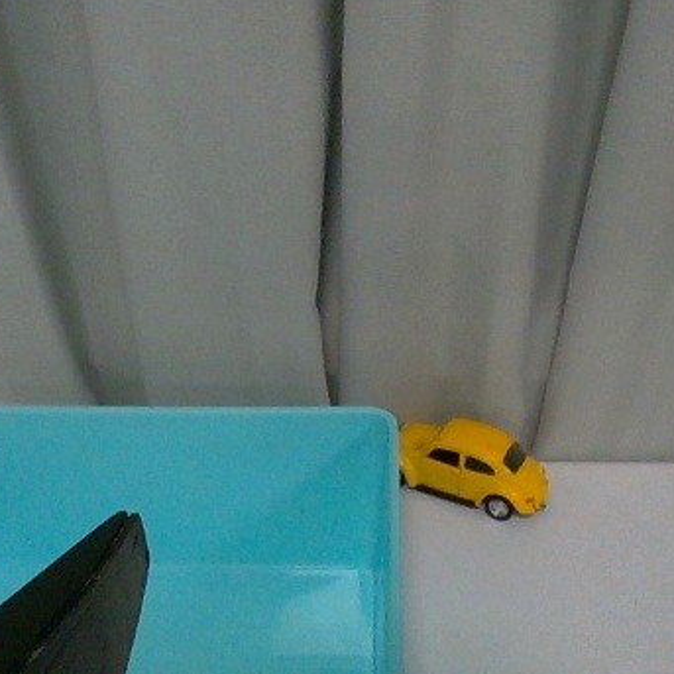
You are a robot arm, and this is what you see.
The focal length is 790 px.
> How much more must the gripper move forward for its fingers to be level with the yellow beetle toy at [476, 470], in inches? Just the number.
11.1
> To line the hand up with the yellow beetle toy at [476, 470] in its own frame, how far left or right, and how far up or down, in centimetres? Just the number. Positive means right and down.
[4.8, 21.7]
